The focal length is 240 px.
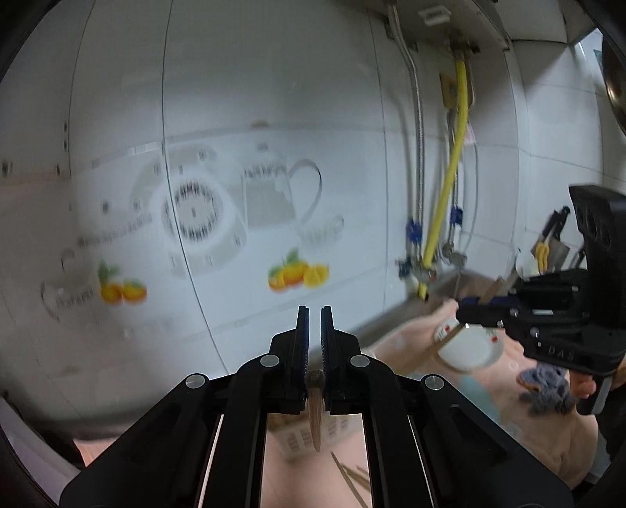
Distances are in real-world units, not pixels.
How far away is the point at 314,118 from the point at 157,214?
23.2 centimetres

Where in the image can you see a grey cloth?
[547, 390]

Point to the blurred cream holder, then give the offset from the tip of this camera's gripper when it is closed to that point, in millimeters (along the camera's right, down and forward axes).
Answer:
(301,437), offset (-18, 221, 130)

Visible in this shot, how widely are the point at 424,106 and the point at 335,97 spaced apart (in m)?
0.231

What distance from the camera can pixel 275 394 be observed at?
6.8cm

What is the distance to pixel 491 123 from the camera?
0.414 metres

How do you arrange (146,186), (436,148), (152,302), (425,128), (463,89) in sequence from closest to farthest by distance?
(146,186) < (152,302) < (463,89) < (425,128) < (436,148)

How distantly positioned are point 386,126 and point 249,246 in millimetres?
296

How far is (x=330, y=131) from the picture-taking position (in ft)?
1.011

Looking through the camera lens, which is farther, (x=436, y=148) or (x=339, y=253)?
(x=436, y=148)

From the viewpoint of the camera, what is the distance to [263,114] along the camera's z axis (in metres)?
0.254

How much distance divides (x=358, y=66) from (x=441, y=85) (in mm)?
266

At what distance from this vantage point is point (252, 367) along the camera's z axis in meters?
0.075

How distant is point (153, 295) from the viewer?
24.3 centimetres

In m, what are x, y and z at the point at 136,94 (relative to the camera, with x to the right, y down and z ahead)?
(-0.197, -0.173, 0.165)

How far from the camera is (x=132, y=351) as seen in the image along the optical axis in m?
0.238

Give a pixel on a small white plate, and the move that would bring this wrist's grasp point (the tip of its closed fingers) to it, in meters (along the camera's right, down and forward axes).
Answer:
(476, 347), offset (0.389, 0.196, 0.324)

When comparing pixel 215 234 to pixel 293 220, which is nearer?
pixel 215 234

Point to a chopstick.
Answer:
[315, 421]

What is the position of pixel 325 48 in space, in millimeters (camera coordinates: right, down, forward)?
(15, -301, 261)

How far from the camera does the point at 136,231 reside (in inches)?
8.46
